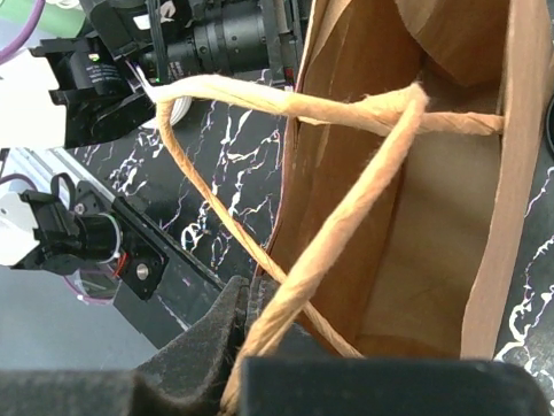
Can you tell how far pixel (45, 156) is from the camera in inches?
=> 29.8 in
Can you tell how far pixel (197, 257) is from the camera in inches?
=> 22.9 in
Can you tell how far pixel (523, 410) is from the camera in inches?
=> 1.2 in
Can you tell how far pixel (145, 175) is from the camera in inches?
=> 24.9 in
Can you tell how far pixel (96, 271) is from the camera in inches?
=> 26.9 in
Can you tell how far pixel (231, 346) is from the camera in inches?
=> 3.6 in
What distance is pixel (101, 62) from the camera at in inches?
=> 15.6 in
